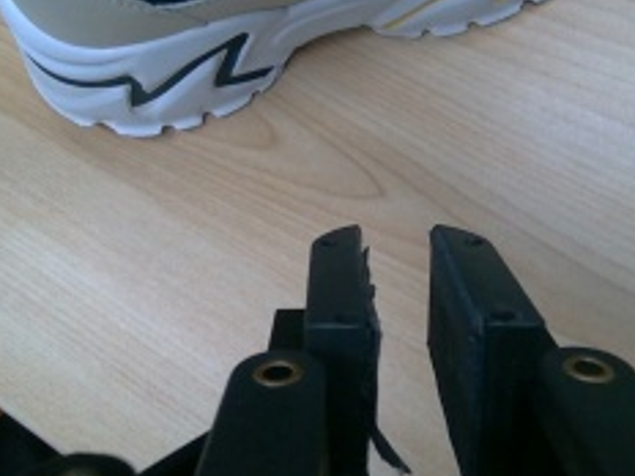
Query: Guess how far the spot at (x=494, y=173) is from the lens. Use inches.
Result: The camera is 7.1 in from the spot at (x=494, y=173).
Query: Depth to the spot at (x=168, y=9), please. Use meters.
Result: About 0.153 m.
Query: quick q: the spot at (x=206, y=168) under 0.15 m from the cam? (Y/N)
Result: N.
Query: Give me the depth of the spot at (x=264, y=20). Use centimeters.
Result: The depth is 17.0 cm.
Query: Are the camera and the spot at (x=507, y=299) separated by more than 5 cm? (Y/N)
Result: Y.
